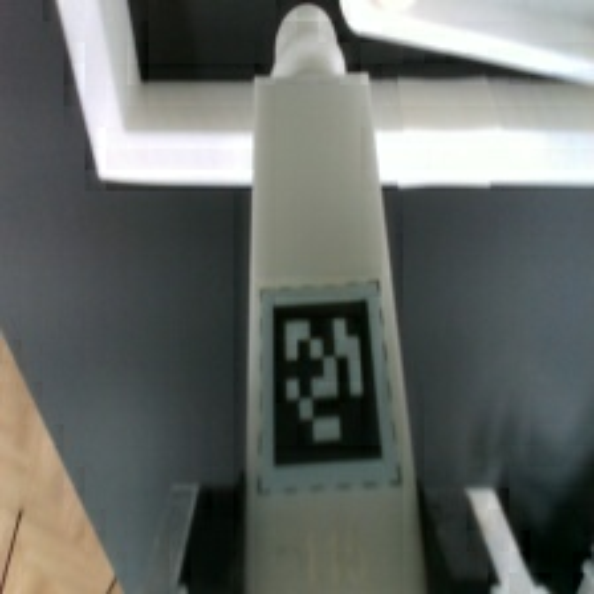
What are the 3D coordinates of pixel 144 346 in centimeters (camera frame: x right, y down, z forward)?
(-12.9, 2.5, 34.6)

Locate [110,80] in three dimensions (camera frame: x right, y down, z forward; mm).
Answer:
(-99, -62, 218)

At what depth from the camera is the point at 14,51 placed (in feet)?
0.808

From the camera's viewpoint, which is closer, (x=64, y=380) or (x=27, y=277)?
(x=27, y=277)

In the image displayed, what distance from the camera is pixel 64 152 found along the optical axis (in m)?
0.273

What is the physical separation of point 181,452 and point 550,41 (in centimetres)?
34.7

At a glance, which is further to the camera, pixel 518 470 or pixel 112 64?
pixel 518 470

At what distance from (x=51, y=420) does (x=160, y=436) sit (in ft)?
0.324

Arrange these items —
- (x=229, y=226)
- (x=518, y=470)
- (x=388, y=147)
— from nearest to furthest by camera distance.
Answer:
(x=388, y=147), (x=229, y=226), (x=518, y=470)

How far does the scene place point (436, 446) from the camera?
392 mm

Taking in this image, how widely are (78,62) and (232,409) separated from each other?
0.698 ft

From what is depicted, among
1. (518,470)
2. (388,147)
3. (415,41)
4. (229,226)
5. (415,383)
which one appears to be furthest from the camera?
(518,470)

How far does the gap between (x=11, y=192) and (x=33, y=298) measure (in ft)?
0.192

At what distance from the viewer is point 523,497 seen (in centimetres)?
42.3

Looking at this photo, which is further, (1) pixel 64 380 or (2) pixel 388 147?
(1) pixel 64 380

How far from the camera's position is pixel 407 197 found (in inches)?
10.98

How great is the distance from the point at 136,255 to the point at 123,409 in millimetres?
113

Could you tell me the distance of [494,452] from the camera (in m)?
0.393

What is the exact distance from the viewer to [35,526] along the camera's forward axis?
1.759 m

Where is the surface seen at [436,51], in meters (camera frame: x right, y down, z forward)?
(0.076, -0.077, 0.238)

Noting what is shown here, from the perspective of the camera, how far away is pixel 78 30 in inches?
8.08

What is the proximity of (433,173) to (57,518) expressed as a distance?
1.936m

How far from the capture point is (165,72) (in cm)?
24.8
